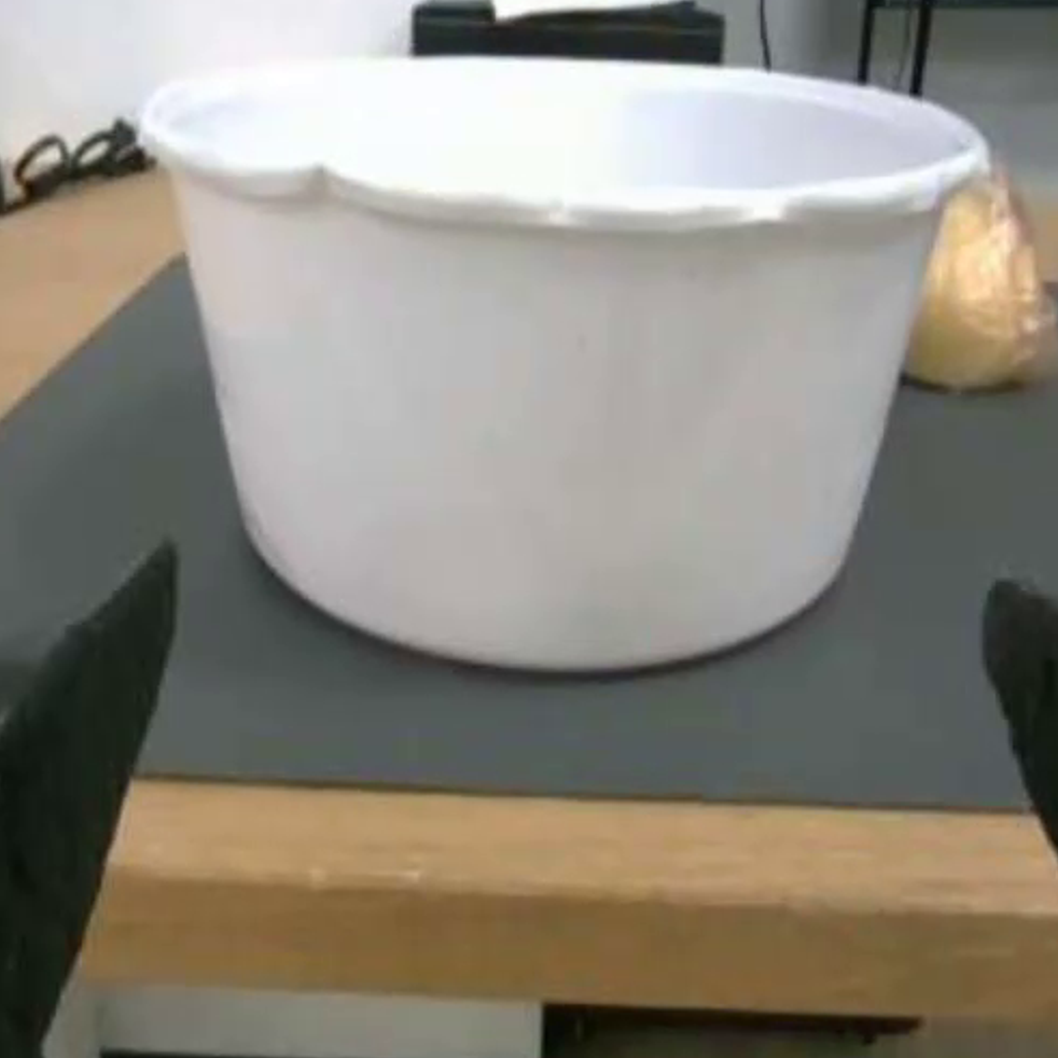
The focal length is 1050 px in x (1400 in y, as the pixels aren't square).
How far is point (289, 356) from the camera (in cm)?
24.9
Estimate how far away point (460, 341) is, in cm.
23.1
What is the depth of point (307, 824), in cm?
23.9
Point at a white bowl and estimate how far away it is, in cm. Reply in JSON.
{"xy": [563, 360], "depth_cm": 23.2}
